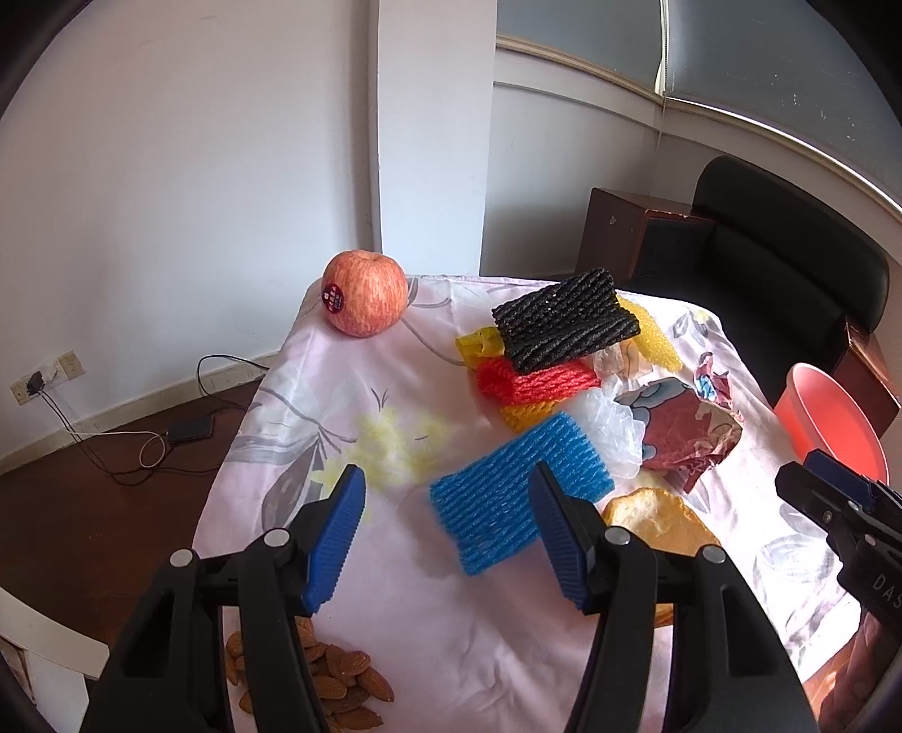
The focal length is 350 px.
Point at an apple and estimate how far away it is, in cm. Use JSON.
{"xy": [365, 294], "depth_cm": 28.0}
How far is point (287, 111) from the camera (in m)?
0.540
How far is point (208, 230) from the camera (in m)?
0.639
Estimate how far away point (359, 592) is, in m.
0.156
